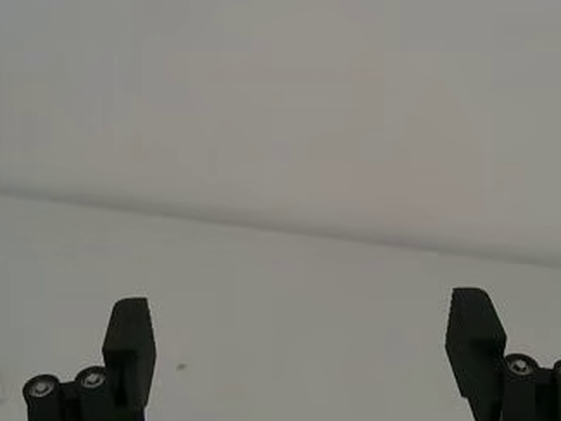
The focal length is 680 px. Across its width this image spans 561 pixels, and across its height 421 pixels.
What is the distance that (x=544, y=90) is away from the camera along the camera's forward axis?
390 millimetres

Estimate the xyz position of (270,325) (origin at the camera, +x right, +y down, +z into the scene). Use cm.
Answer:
(-0.6, 6.1, 35.7)

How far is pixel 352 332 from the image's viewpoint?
35.1 centimetres

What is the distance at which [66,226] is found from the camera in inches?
17.28

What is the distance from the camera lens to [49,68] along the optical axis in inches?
17.91

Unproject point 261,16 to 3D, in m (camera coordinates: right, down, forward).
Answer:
(-0.011, -0.112, 0.399)

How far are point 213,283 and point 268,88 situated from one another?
0.419 feet

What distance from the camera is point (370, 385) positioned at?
0.323 m

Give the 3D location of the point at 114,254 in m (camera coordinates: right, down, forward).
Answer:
(-0.101, 0.027, 0.412)

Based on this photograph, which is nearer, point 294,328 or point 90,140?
point 294,328

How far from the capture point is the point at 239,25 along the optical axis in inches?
15.95

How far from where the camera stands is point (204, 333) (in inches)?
13.91

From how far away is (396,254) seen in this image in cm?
40.3

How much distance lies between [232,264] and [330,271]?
0.189 feet

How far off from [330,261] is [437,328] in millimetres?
77

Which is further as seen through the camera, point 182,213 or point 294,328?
point 182,213

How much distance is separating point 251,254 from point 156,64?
5.38 inches

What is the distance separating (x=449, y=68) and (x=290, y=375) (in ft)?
0.646

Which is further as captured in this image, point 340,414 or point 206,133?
point 206,133

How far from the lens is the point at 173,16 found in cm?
41.2

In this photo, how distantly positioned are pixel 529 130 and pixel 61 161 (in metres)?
0.318
